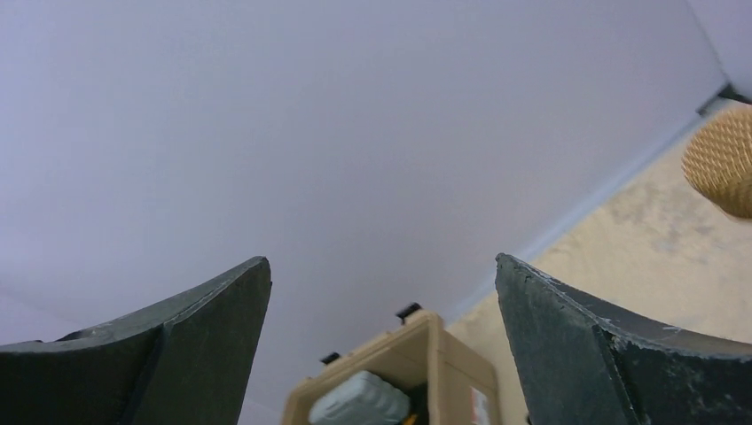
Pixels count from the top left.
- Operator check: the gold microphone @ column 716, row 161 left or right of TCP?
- Right.
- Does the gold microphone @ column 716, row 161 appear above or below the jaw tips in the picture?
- Above.
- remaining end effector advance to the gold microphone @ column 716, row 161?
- 4.7 cm.
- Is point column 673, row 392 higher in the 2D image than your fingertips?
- No.
